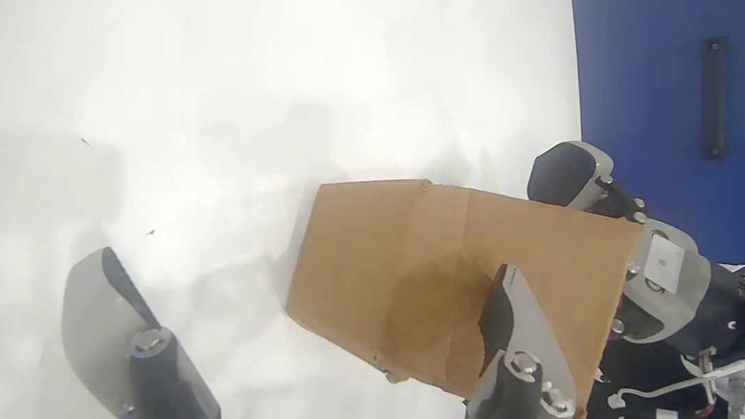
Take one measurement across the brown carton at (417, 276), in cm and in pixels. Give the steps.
True size ≈ 14.4 cm
Endpoints: (301, 247), (608, 326)
Apparent size = √((608 - 301)² + (326 - 247)²) = 317 px
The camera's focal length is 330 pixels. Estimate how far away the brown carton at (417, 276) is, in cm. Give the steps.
Depth = focal length × true size / apparent size = 330 × 14.4 / 317 = 15.0 cm
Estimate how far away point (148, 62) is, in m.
0.150
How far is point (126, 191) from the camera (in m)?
0.151
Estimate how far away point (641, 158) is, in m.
0.423
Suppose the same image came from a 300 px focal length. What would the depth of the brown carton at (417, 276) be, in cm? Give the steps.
Depth = focal length × true size / apparent size = 300 × 14.4 / 317 = 13.6 cm
